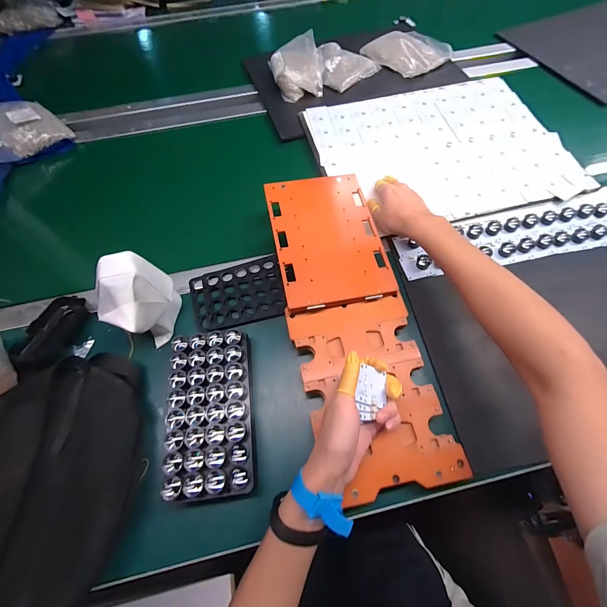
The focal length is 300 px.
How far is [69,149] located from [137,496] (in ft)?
2.389

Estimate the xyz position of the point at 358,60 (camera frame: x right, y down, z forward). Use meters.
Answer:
(0.133, -0.587, 0.721)

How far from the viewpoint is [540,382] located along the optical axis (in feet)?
0.958

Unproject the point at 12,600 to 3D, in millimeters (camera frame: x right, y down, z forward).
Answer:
(-304, 310, 312)

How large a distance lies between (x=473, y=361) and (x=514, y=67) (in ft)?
2.605

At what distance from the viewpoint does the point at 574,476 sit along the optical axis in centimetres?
24.3

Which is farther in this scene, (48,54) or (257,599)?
(48,54)

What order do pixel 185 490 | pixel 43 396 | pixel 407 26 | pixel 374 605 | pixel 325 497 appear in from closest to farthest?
pixel 325 497
pixel 185 490
pixel 43 396
pixel 374 605
pixel 407 26

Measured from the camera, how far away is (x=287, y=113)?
0.669 m

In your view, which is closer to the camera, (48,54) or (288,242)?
(288,242)

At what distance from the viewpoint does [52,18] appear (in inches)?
34.45

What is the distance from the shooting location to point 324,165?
59.1 centimetres

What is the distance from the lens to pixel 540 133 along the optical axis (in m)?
0.614

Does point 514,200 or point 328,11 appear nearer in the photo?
point 514,200

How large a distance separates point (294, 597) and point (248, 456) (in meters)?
0.144

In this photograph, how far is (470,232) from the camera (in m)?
0.499

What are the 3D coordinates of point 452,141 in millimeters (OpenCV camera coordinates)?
(304, -331, 611)

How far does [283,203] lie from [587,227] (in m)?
0.509

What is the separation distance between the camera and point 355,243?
456 millimetres

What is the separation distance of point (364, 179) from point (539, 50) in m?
0.727

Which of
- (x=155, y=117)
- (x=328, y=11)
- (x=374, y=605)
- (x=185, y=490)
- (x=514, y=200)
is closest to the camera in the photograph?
(x=185, y=490)

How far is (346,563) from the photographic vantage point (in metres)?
0.463

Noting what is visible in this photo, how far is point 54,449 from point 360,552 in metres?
0.457
